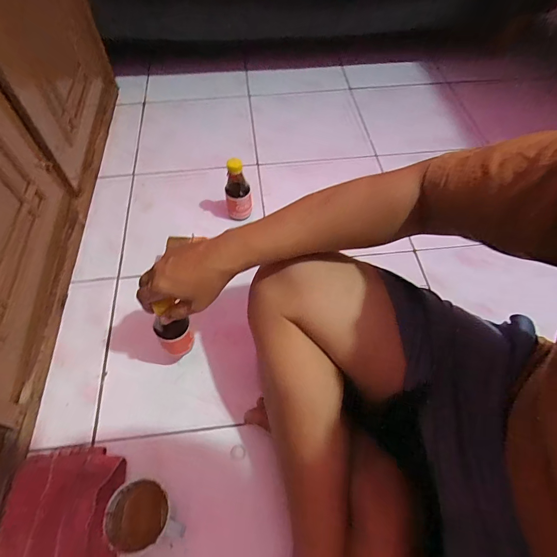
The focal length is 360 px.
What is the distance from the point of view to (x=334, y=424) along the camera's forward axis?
0.430 meters

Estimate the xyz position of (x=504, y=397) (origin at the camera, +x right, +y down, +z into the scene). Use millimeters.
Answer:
(278, 146, 437)

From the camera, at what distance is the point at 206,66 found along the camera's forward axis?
118.4 centimetres

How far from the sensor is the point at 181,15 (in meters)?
1.046

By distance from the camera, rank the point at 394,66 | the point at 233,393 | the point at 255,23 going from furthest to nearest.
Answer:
the point at 394,66
the point at 255,23
the point at 233,393

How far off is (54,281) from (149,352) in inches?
8.46

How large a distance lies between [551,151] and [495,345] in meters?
0.261

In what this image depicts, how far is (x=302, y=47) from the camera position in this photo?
1121 mm

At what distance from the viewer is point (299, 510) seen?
1.373 ft

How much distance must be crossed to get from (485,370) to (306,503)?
27.5 cm

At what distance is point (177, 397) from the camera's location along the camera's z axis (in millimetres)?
576

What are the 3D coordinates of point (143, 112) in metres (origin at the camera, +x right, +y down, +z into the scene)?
(-0.385, -0.475, 1.015)

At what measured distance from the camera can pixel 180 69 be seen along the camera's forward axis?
117.5cm

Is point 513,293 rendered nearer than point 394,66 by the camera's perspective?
Yes

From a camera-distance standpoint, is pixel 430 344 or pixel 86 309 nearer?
pixel 430 344

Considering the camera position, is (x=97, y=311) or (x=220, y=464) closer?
(x=220, y=464)

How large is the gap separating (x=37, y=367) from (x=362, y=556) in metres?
0.543

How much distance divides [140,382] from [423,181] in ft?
1.705

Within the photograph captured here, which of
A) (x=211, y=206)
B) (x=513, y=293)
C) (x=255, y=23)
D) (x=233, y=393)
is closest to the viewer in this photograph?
(x=233, y=393)

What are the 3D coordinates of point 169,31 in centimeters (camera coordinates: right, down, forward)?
(-32.5, -73.6, 105.7)

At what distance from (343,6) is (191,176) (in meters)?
0.641

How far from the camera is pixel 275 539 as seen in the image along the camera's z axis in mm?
469

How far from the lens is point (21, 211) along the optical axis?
1.975 feet
